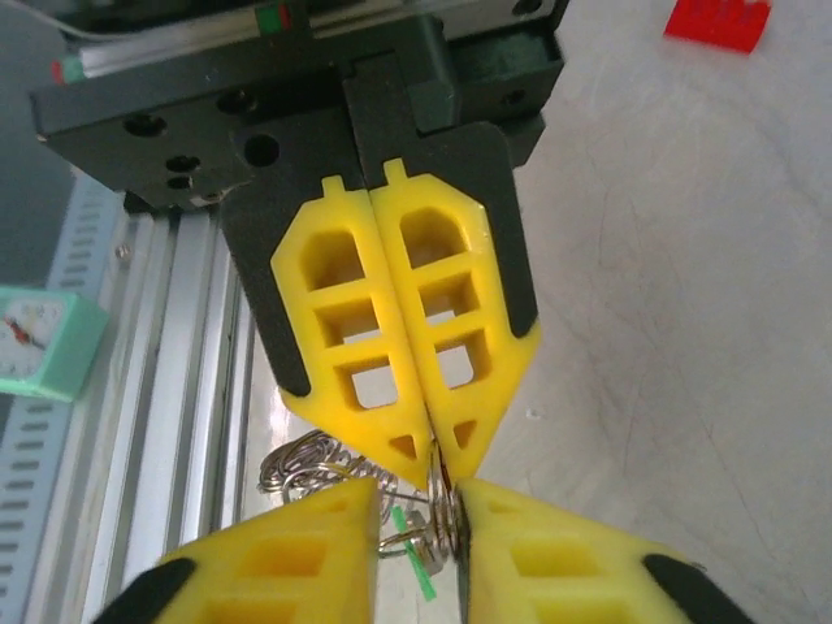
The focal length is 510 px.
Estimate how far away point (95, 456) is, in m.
0.296
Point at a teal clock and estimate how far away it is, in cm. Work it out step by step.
Location: (50, 330)
Endpoints: (45, 396), (54, 291)
Apparent span = √((54 − 45)² + (396 − 291)²) = 105 px
Real span ≈ 6.3 cm
Distance from the camera = focal length × real span / apparent span = 510 × 6.3 / 105 = 30.6 cm
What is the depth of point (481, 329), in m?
0.097
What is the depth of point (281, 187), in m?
0.089
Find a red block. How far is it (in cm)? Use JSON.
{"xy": [732, 25], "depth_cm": 36.6}
